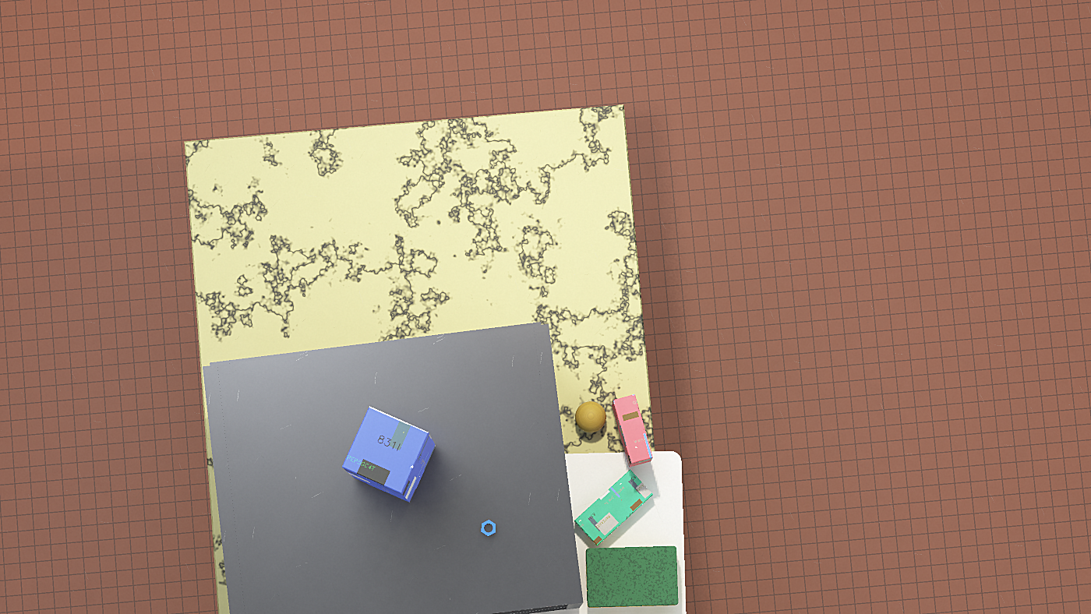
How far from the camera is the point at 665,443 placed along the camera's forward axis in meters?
4.553

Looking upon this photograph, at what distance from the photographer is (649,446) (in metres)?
3.632

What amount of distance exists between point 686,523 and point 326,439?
1334 mm

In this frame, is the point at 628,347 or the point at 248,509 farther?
the point at 628,347

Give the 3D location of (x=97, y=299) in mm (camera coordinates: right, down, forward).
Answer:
(-706, -12, 4581)

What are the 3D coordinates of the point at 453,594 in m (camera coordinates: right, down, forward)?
(-0.104, 0.325, 3.283)

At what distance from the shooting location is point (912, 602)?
452.4cm

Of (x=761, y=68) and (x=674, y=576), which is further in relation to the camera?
(x=761, y=68)

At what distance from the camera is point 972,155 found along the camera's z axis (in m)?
4.607

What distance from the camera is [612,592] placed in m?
3.651

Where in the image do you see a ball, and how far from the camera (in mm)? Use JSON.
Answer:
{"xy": [590, 417], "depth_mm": 3673}

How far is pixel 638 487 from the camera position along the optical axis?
3.681 metres

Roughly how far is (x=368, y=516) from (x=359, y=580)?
74 mm

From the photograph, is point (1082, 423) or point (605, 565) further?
point (1082, 423)

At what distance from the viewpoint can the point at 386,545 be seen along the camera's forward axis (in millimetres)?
3289

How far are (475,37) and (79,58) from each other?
0.632m

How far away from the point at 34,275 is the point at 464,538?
1512mm

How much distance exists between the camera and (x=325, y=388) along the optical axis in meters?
3.310
